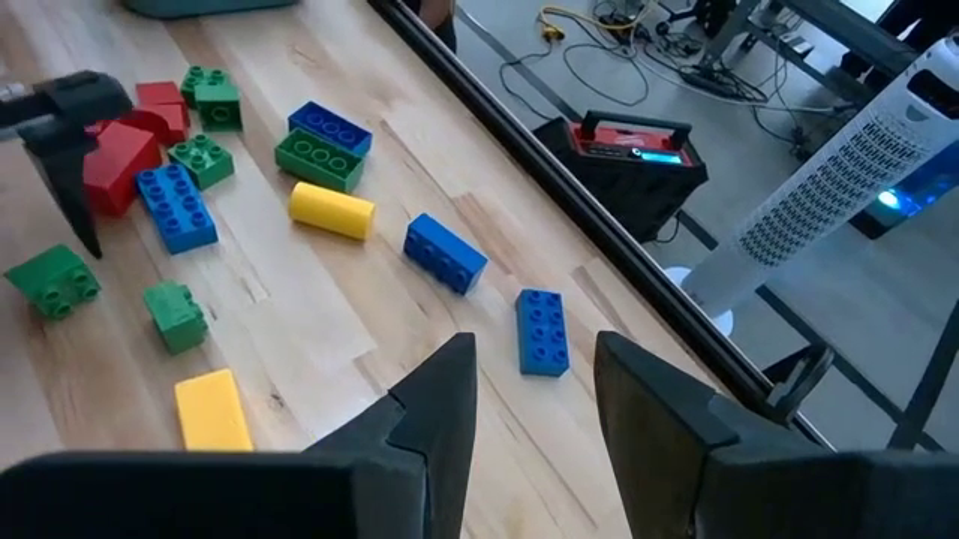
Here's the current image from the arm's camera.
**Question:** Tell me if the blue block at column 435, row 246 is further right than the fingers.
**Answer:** no

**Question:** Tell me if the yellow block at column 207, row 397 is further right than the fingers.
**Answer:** no

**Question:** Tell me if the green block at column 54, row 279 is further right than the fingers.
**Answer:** no

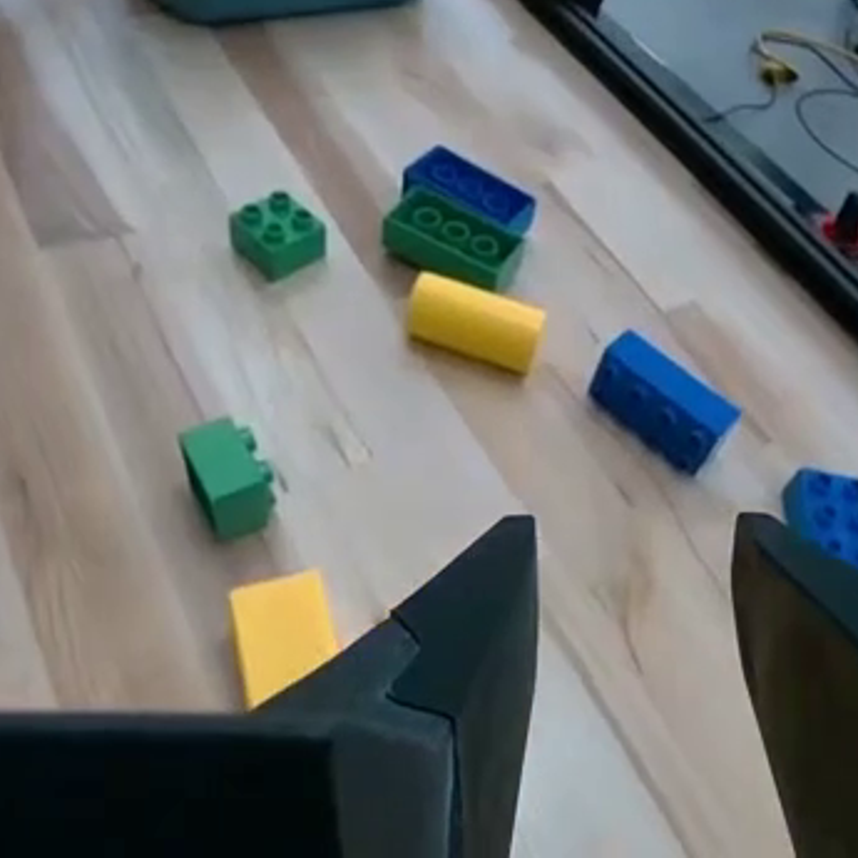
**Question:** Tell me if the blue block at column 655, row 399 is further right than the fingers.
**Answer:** yes

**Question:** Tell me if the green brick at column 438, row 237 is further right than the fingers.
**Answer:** no

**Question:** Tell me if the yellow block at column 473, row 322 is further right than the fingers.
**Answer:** no

